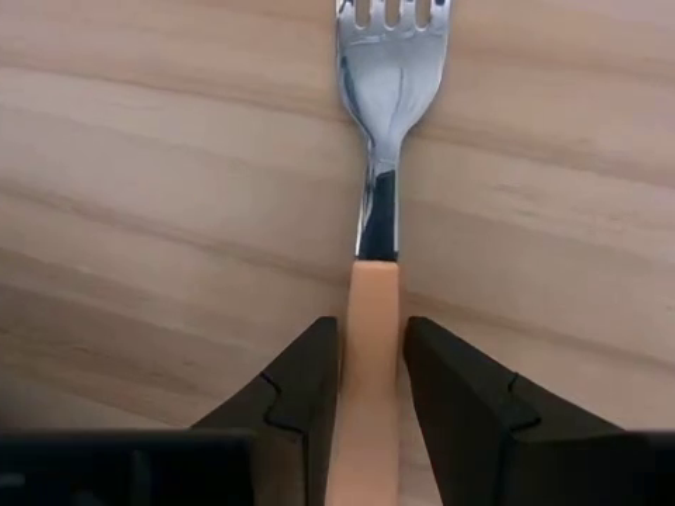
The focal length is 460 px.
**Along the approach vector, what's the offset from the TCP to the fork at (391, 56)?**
0.7 centimeters

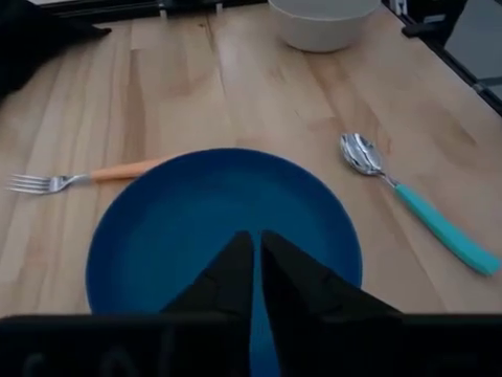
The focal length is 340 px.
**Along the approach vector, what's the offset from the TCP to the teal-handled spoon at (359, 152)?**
26.0 centimeters

